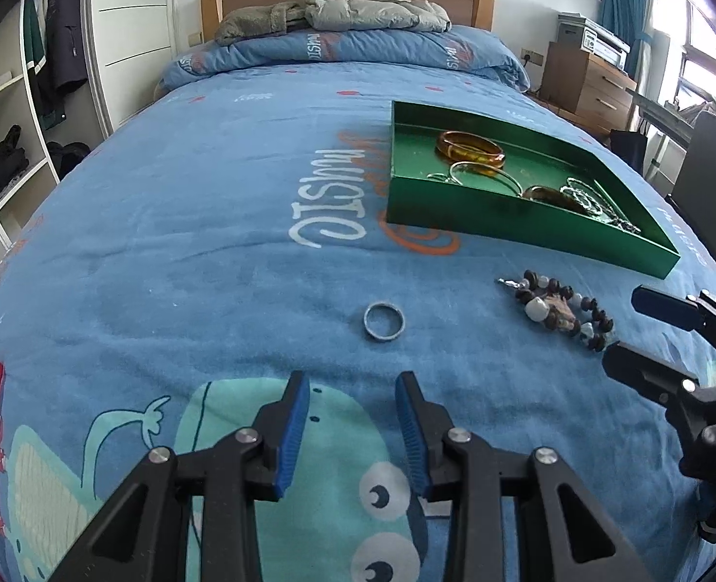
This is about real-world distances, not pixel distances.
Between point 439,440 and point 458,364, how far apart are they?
0.064 meters

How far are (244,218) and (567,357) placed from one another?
0.730 feet

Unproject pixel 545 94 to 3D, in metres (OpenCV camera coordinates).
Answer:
(1.185, -1.248, 1.308)

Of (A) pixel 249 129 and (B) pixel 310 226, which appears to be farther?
(A) pixel 249 129

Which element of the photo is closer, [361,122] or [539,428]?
[539,428]

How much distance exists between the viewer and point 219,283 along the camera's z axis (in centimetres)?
15.8

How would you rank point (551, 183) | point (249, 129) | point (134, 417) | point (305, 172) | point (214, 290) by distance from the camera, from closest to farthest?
point (134, 417) → point (214, 290) → point (305, 172) → point (551, 183) → point (249, 129)

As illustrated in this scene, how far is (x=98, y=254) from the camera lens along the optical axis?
17.8 cm

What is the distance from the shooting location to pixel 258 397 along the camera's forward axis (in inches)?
4.71

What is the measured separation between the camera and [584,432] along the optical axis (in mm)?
107

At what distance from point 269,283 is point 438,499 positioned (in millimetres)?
132

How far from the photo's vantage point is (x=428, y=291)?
0.159 meters

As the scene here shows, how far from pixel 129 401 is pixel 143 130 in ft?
1.896

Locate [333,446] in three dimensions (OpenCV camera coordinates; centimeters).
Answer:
(-1.0, 6.3, 10.9)

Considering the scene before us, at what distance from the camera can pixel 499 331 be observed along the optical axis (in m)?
0.145

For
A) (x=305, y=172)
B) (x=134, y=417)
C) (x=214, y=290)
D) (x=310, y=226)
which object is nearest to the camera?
(x=134, y=417)

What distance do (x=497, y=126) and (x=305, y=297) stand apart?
0.335m

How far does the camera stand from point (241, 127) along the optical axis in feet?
1.097

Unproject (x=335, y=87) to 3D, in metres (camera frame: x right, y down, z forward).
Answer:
(-0.043, -0.409, 0.499)

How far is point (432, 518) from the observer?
0.299 feet

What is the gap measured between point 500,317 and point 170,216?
246 mm

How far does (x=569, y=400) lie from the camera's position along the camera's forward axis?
0.389 ft

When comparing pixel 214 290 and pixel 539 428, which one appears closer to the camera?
pixel 539 428
